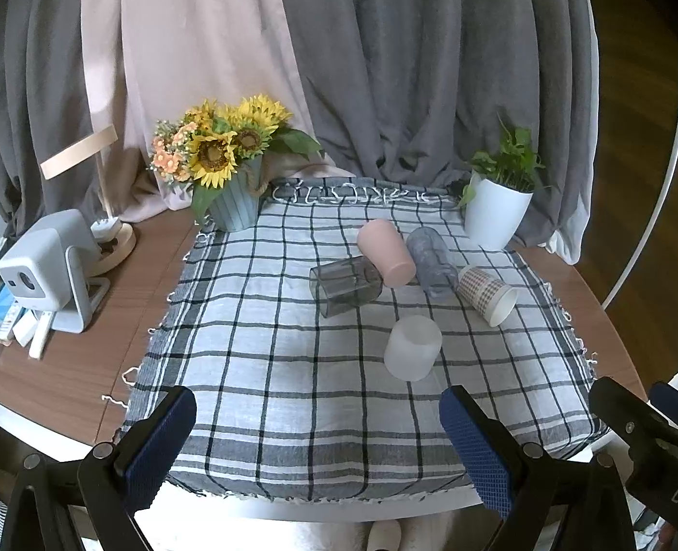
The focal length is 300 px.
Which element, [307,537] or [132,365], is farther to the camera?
[307,537]

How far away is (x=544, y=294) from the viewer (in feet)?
1.584

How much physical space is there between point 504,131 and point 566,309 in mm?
373

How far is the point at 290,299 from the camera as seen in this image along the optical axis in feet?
1.470

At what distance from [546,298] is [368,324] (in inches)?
14.50

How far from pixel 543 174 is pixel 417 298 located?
0.443 m

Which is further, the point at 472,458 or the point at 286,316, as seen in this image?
the point at 286,316

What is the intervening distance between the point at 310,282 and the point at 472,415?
405mm

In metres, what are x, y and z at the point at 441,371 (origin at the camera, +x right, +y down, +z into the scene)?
(0.137, 0.124, 0.362)

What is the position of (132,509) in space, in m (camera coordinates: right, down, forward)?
(-0.053, 0.060, 0.045)

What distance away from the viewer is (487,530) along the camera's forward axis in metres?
0.670

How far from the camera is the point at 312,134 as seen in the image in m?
0.673

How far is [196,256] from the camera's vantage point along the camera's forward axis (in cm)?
52.3

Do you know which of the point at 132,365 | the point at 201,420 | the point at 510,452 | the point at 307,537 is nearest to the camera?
the point at 510,452

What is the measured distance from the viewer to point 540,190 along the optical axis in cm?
55.5

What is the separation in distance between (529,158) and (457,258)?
249 mm

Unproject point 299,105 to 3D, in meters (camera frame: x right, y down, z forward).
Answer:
(-0.083, -0.394, 0.601)

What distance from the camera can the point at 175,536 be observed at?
23.41 inches

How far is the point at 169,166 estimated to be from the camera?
38.9 centimetres

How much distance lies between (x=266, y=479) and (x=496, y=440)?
0.895 ft

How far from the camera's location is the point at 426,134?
0.568 metres

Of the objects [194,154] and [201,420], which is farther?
[194,154]

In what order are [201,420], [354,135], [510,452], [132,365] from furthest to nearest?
[354,135] > [132,365] > [201,420] > [510,452]
